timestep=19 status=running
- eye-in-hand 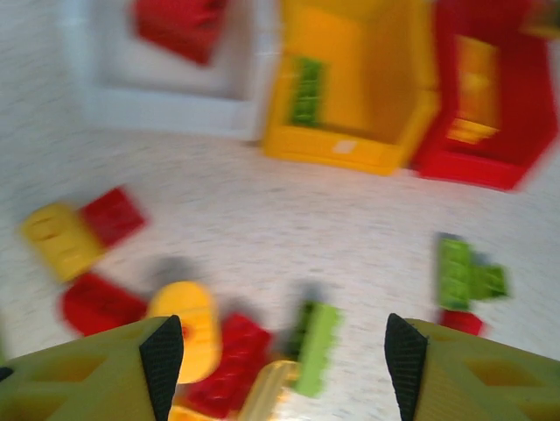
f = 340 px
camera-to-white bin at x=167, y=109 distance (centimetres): 23.0
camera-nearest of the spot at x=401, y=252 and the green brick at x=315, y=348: green brick at x=315, y=348
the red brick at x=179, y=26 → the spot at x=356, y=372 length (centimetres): 30.3
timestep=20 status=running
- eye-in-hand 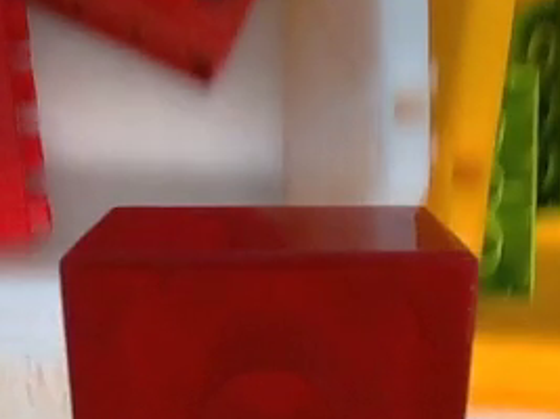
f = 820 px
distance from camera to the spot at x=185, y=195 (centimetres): 22.9
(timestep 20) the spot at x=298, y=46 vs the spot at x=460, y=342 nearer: spot at x=460, y=342
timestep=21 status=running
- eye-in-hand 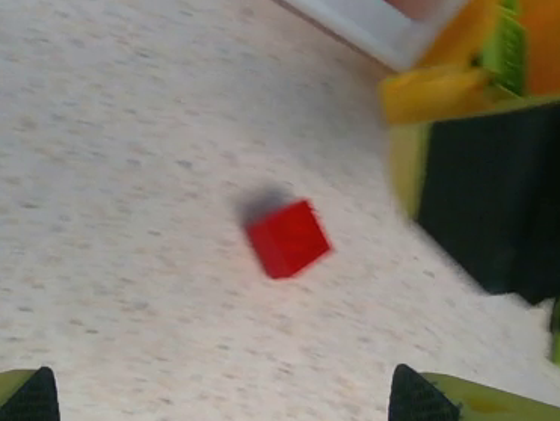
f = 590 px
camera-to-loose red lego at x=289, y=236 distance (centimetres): 30.0
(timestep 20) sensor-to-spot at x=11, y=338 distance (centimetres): 18.5
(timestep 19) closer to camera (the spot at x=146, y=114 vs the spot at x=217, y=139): spot at x=146, y=114
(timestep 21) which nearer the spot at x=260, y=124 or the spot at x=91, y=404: spot at x=91, y=404
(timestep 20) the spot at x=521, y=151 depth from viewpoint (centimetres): 23.1
